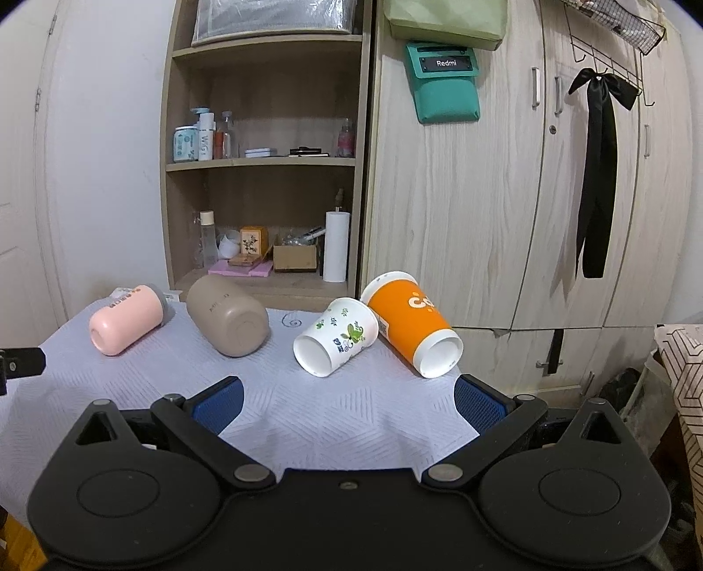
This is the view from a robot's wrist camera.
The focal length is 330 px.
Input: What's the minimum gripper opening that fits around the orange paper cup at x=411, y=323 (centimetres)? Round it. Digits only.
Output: 7
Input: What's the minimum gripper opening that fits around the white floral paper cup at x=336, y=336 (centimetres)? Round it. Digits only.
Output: 6
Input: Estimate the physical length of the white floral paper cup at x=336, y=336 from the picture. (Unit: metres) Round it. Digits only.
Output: 0.10
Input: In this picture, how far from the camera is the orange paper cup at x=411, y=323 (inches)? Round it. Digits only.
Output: 14
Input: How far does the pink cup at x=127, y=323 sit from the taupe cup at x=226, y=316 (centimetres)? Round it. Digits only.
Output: 14
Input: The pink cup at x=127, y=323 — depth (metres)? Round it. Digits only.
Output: 0.34
